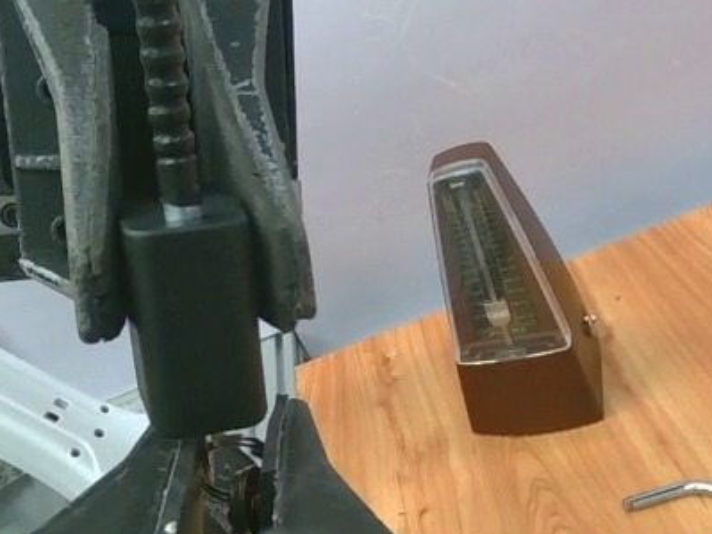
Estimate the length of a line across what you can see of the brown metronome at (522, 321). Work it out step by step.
True size ≈ 20.0 cm
Endpoints: (495, 152), (540, 433)
Size in pixels = √((540 − 495)² + (433 − 152)²) = 285 px
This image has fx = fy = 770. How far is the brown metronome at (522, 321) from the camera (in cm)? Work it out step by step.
Depth = focal length × true size / size in pixels = 770 × 20.0 / 285 = 54.0 cm
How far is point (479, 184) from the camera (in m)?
0.471
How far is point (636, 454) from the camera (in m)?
0.495
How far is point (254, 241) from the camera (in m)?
0.106
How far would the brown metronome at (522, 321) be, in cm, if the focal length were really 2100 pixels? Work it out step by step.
Depth = focal length × true size / size in pixels = 2100 × 20.0 / 285 = 147.4 cm
